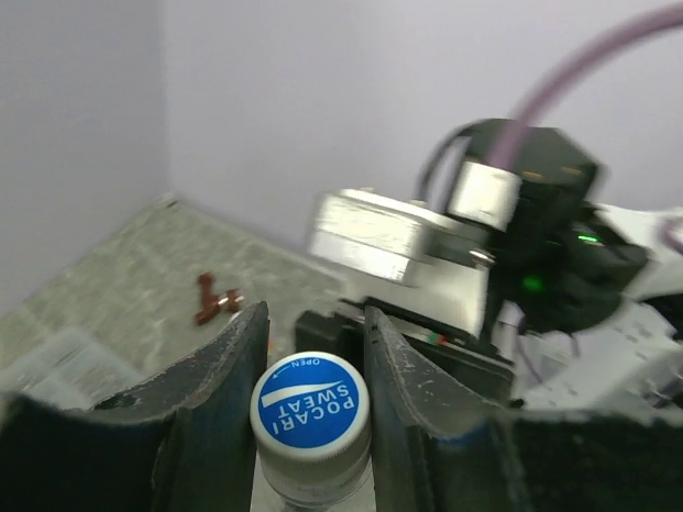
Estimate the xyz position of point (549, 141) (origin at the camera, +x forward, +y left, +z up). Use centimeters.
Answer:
(23.0, -10.1, 5.6)

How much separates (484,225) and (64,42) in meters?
0.68

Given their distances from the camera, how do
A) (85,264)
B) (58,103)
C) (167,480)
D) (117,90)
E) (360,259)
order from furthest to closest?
(85,264) → (117,90) → (58,103) → (360,259) → (167,480)

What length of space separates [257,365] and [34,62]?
656mm

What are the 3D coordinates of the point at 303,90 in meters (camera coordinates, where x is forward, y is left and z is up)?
(0.765, 0.062, 0.266)

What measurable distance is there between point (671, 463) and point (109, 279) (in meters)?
0.86

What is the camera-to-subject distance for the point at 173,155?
940mm

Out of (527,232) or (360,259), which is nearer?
(360,259)

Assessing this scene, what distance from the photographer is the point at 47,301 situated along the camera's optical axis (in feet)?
2.40

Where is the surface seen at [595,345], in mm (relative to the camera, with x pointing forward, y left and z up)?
(512, -275, -97)

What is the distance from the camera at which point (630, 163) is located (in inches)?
25.93

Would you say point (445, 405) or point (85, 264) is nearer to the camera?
point (445, 405)

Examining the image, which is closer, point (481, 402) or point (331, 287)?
point (481, 402)

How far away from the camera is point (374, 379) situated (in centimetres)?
10.8

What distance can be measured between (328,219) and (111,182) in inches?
30.29

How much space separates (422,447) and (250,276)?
0.83 metres

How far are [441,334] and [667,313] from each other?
37.6cm

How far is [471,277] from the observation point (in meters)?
0.18

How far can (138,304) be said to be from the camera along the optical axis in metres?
0.77

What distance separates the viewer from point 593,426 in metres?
0.03

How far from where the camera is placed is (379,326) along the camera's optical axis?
0.397 ft

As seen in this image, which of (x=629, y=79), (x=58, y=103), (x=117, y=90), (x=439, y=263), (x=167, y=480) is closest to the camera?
(x=167, y=480)

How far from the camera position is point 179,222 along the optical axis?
3.044 feet
